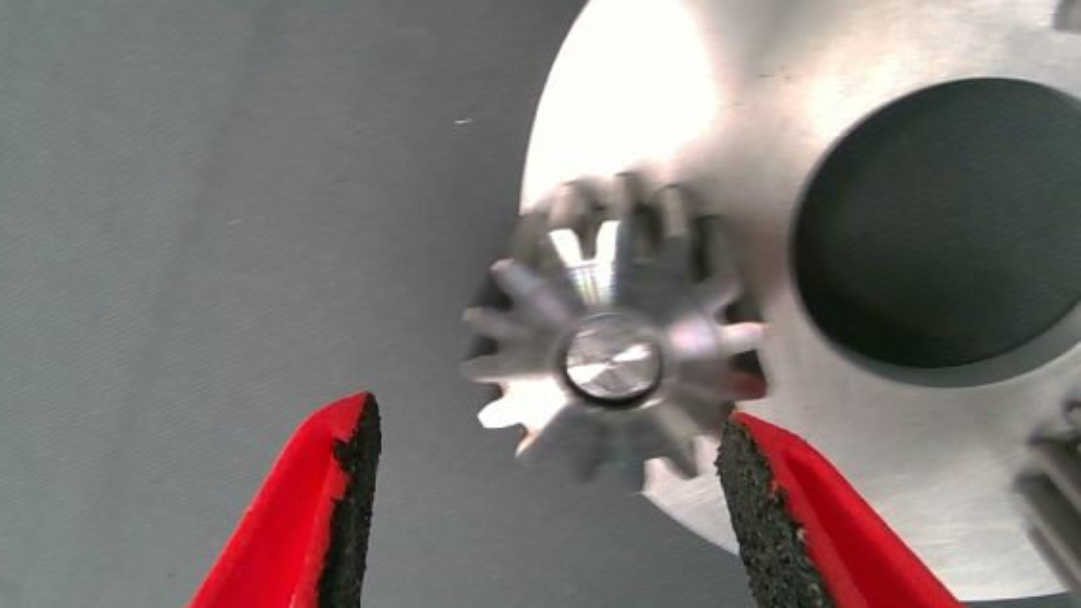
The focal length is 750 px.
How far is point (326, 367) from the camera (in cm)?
15.1
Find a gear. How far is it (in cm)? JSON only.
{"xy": [623, 359], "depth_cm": 10.6}
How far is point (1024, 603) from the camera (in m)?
0.137
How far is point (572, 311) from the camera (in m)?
0.107
